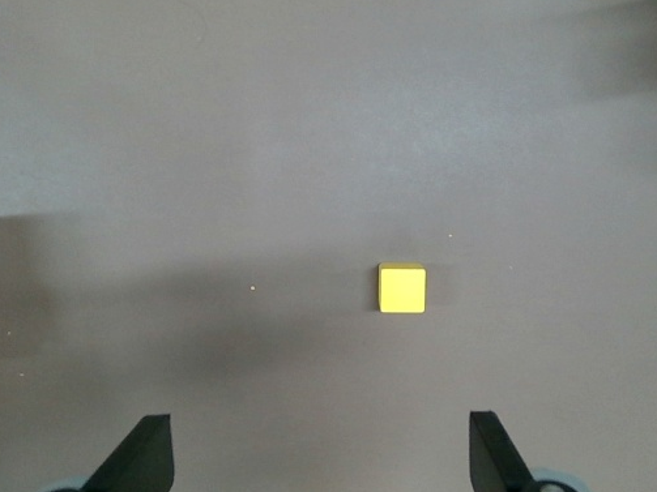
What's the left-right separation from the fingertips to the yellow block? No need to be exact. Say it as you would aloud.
sixty-seven millimetres right

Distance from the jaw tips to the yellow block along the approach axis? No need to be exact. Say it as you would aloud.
four hundred four millimetres

